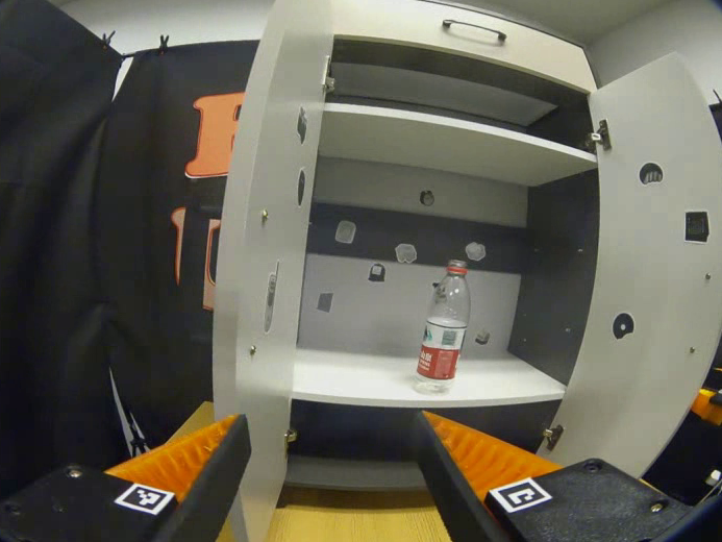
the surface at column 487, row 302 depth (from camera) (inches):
28
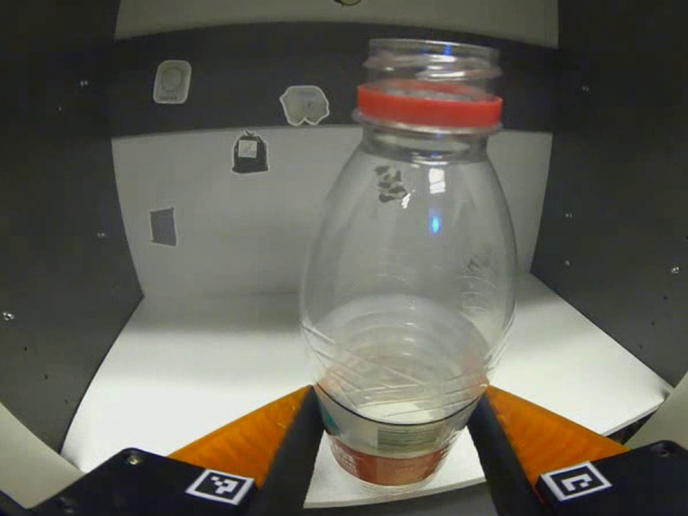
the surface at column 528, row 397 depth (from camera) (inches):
10
